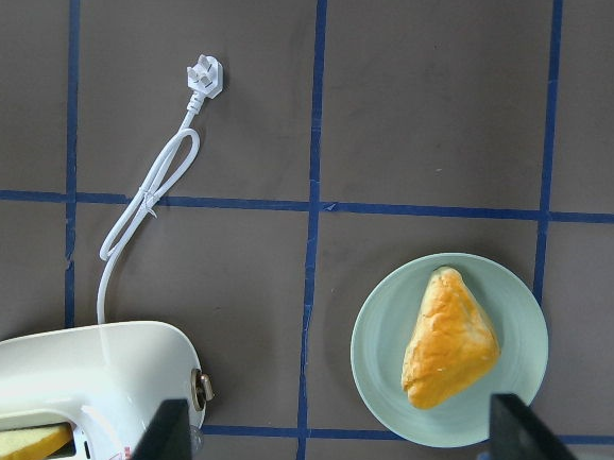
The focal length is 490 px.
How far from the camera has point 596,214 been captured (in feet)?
1.685

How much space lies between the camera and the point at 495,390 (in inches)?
20.34

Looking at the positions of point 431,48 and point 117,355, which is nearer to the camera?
point 117,355

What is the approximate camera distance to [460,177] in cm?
50.6

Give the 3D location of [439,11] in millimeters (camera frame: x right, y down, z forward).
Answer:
(132, -218, 493)

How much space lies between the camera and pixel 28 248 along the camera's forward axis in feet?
1.634

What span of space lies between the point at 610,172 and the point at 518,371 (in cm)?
22.5

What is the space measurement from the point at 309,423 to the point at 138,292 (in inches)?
8.85

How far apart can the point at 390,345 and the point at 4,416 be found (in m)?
0.343

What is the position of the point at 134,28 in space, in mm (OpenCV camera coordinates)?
(-170, -199, 484)

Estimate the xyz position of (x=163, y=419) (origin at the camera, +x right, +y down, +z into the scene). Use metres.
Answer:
(-0.038, 0.050, 0.131)

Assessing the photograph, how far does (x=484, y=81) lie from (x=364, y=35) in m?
0.129

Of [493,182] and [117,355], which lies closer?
[117,355]

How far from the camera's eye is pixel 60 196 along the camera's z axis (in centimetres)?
49.5

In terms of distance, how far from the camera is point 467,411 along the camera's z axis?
516mm

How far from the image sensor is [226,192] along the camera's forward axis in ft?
1.641

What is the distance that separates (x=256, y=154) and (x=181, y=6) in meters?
0.162

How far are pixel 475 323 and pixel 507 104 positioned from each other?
222 millimetres

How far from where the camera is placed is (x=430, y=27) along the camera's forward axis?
494 mm

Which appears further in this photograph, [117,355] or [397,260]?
[397,260]

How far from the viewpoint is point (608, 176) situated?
0.511 m
